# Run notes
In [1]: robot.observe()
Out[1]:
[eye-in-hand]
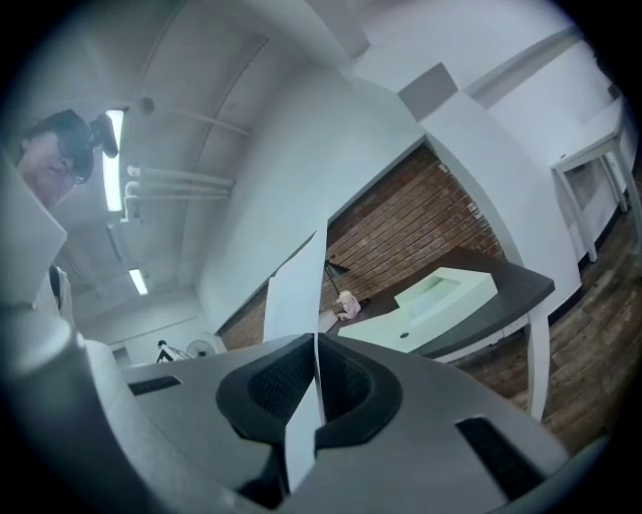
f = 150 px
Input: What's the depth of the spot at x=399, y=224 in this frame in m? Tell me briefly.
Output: 0.96 m or so.
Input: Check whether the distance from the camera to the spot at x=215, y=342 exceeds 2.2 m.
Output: Yes
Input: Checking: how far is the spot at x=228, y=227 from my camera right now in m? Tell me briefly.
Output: Looks like 1.99 m.
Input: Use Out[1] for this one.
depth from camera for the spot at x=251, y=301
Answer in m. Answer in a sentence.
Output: I'd say 2.18 m.
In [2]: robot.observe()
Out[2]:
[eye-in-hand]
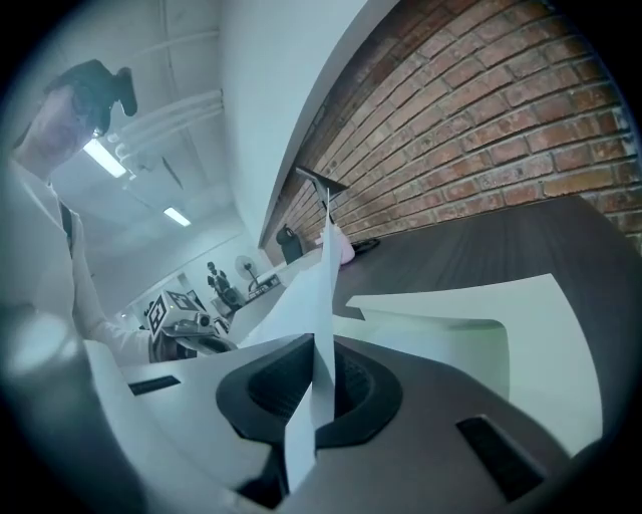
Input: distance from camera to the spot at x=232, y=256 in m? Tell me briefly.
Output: Estimated at 4.39 m.
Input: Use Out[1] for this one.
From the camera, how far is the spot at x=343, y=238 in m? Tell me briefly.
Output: Approximately 1.21 m.
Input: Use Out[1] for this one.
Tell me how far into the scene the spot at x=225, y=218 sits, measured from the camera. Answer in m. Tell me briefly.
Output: Somewhere near 2.02 m.
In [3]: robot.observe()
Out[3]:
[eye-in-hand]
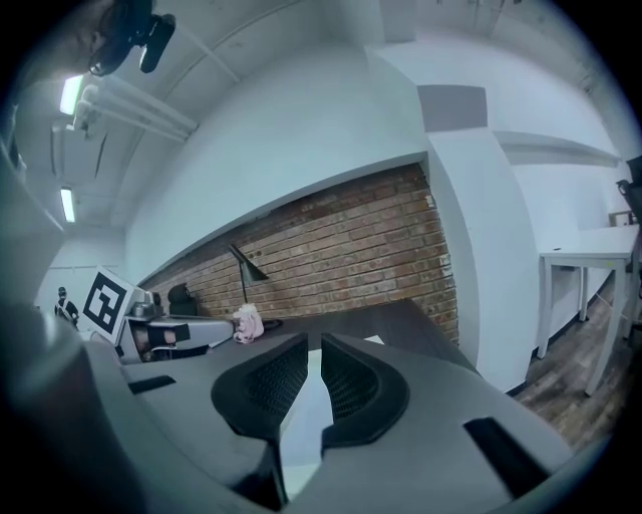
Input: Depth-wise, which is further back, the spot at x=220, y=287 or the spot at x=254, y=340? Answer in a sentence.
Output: The spot at x=220, y=287 is further away.
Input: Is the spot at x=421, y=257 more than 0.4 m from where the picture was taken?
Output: Yes
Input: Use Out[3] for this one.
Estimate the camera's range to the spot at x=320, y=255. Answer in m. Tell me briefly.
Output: Depth: 0.83 m.
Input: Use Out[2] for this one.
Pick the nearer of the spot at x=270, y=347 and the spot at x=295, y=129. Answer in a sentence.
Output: The spot at x=270, y=347 is closer.
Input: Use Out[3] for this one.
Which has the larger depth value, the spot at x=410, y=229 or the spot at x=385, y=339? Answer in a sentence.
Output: The spot at x=410, y=229 is more distant.
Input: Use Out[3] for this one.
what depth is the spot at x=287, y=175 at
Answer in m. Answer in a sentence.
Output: That's 0.74 m.
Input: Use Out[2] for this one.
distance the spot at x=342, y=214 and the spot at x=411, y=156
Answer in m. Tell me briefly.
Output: Straight line: 0.50 m.
